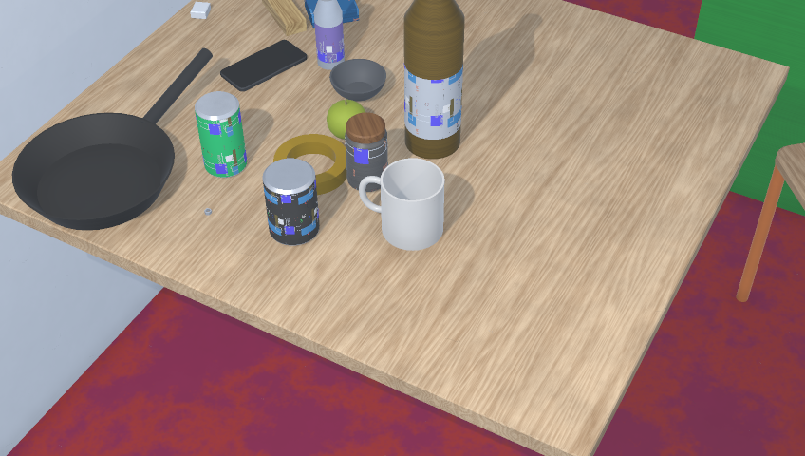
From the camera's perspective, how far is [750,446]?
97.47 inches

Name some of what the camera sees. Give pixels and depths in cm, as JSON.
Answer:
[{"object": "pan", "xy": [101, 163], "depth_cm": 179.0}, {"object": "block", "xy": [200, 9], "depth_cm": 206.1}]

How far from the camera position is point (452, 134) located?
177.6 centimetres

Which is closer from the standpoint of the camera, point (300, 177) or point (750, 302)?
point (300, 177)

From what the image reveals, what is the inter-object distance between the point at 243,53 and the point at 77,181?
395 millimetres

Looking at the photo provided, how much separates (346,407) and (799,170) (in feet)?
3.587

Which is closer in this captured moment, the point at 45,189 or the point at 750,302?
the point at 45,189

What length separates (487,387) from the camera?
1.487 m

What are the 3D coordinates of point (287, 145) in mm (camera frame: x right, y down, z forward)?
(-179, -127, 1786)

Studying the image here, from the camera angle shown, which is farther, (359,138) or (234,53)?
(234,53)

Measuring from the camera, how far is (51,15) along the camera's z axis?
2.126 meters

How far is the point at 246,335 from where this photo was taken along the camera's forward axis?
8.864 feet

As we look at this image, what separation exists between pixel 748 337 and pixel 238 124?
1.484 metres

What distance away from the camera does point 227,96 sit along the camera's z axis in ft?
5.633

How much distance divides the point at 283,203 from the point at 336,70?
385 millimetres

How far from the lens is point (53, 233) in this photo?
1713mm

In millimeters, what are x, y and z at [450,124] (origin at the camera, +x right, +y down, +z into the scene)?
(73, -157, 1759)

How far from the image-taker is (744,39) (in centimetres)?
272.0
